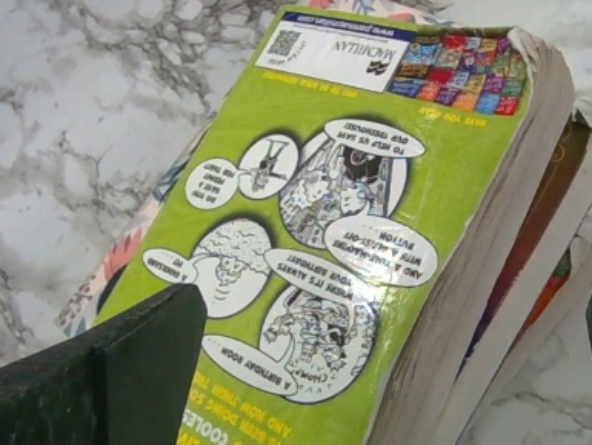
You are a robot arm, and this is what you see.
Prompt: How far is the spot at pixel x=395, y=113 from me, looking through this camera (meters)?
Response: Judging by eye, the spot at pixel x=395, y=113 is 0.23 m from the camera.

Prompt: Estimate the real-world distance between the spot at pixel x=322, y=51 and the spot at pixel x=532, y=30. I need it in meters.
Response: The segment joining the spot at pixel x=322, y=51 and the spot at pixel x=532, y=30 has a length of 0.23 m.

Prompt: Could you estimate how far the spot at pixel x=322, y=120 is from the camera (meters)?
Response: Judging by eye, the spot at pixel x=322, y=120 is 0.25 m from the camera.

